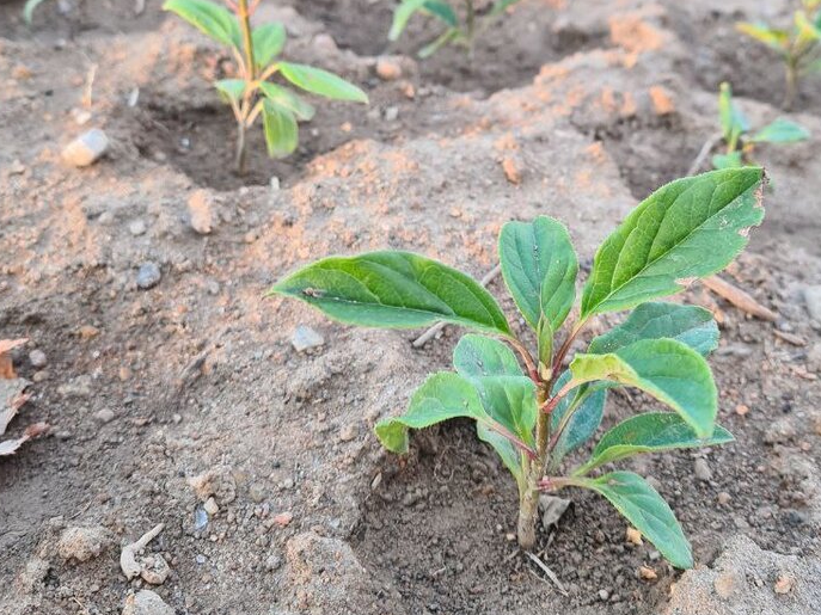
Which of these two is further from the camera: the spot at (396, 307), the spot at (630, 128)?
The spot at (630, 128)
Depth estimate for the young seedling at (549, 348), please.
13.8 inches
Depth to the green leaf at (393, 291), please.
13.4 inches
